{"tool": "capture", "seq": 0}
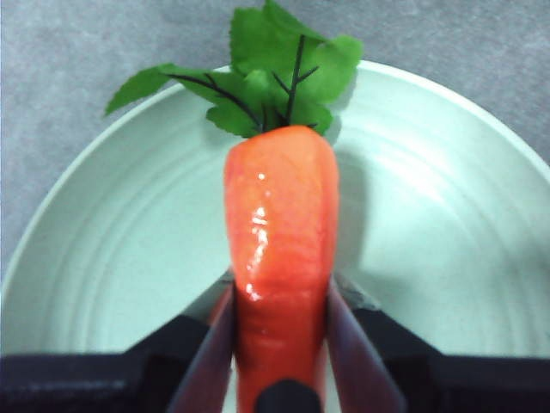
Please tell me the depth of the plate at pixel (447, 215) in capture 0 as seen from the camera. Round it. That's 14 centimetres.
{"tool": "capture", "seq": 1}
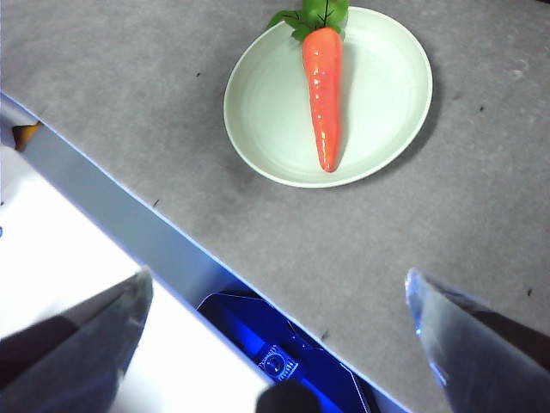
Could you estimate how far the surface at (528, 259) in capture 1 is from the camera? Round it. That's 31 centimetres.
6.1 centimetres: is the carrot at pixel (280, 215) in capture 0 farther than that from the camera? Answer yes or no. yes
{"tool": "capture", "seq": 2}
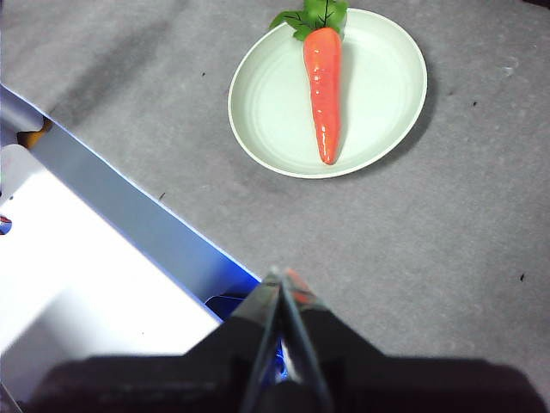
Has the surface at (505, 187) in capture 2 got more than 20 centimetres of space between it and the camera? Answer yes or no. yes
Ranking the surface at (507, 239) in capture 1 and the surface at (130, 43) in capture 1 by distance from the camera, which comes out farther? The surface at (130, 43) in capture 1 is further away.
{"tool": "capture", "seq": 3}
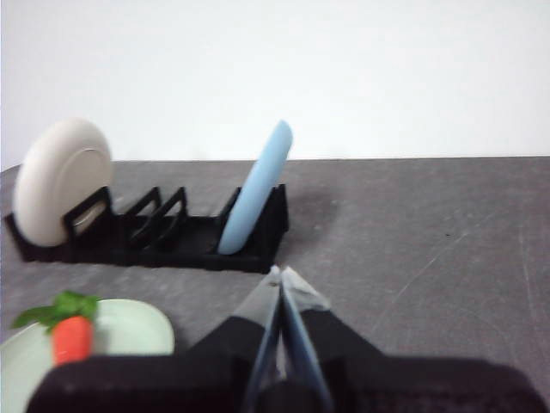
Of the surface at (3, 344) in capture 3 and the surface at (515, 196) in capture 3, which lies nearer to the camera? the surface at (3, 344) in capture 3
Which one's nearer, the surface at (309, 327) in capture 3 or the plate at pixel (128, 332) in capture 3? The surface at (309, 327) in capture 3 is closer to the camera.
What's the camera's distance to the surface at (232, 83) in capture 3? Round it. It's 82 centimetres away.
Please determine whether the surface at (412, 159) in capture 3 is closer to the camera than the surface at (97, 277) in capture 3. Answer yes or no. no
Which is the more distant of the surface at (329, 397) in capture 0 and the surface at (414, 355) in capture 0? My answer is the surface at (329, 397) in capture 0.
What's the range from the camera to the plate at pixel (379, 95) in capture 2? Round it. About 40 centimetres.
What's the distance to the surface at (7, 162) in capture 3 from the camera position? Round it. 103 centimetres from the camera.
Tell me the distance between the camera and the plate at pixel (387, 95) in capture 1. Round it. It's roughly 38 centimetres from the lens.
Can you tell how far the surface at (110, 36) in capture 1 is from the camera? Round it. Looks like 50 centimetres.
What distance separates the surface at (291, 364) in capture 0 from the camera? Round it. Estimated at 11 centimetres.
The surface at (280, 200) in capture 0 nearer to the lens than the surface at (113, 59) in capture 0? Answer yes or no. yes
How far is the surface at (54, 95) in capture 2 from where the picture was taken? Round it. Looks like 51 centimetres.
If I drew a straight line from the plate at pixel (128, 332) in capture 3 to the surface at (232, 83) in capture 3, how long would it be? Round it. They're about 55 centimetres apart.
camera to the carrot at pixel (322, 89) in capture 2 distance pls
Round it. 38 centimetres from the camera.
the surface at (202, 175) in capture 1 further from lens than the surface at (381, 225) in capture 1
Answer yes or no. yes
